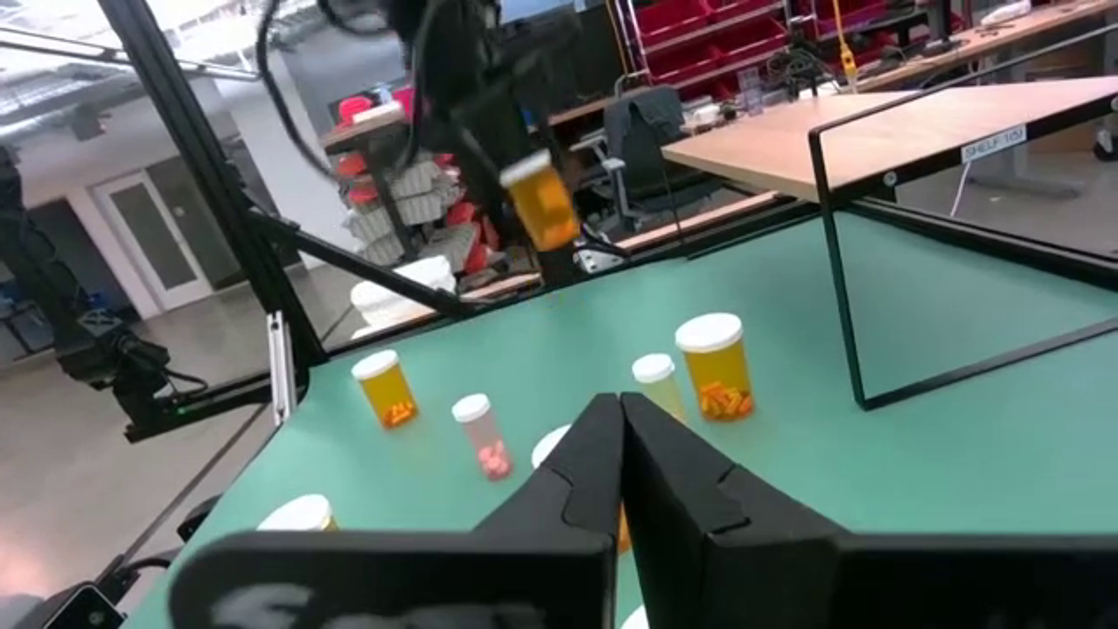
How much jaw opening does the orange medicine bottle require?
4.2 cm
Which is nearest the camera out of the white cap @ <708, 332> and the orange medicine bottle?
The white cap
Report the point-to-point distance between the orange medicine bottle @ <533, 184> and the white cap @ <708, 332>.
17.7 cm
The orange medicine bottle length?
7.6 cm
